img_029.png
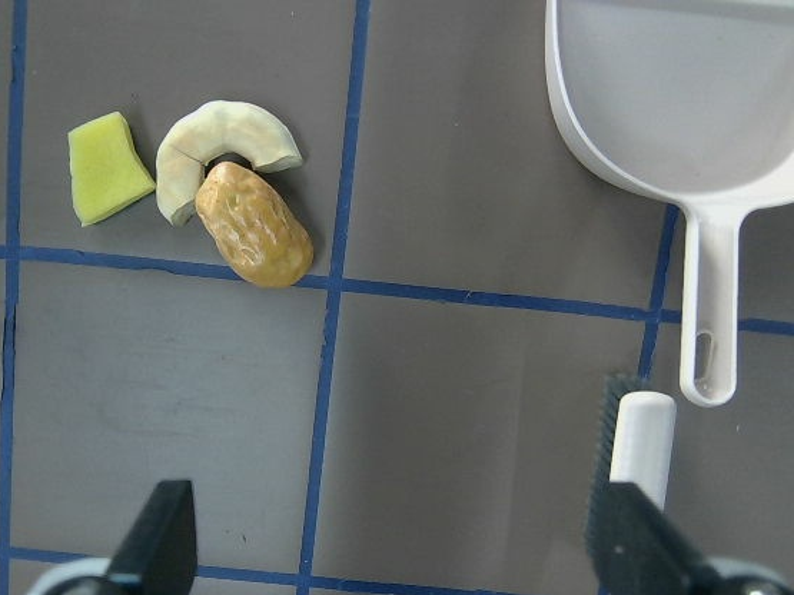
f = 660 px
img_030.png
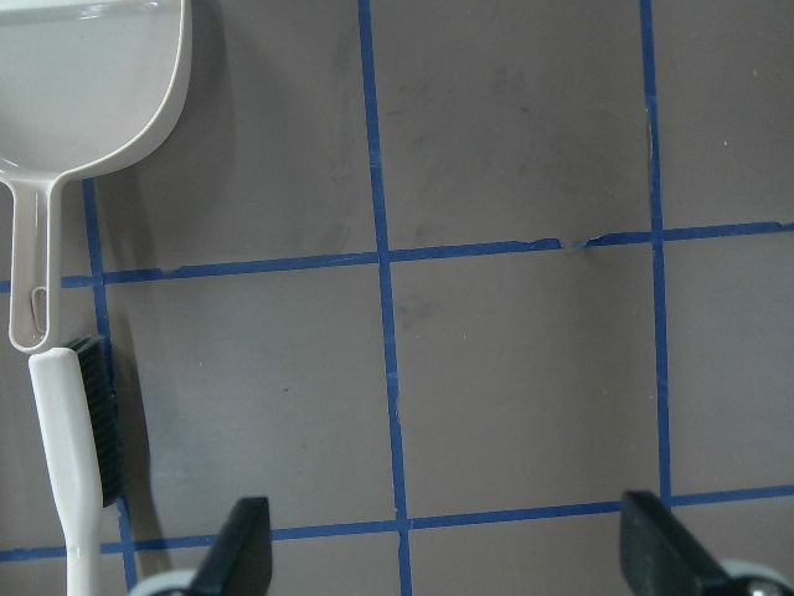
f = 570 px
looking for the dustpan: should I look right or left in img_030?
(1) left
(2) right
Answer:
1
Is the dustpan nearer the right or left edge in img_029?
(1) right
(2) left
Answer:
1
